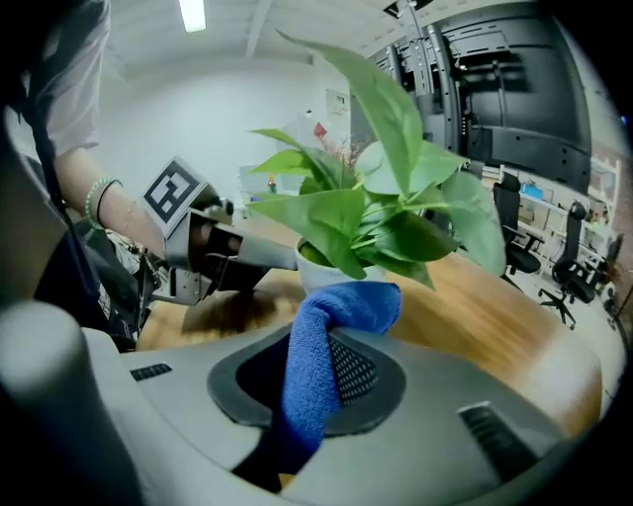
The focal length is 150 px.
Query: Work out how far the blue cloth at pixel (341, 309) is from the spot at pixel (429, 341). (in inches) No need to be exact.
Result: around 5in
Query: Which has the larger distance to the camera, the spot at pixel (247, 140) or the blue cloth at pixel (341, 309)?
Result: the spot at pixel (247, 140)
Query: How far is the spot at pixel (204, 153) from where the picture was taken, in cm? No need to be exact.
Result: around 130cm
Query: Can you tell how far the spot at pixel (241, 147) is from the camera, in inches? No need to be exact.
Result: around 57in
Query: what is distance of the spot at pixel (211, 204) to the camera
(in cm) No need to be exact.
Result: around 16cm
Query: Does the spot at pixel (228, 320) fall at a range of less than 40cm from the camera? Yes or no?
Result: yes
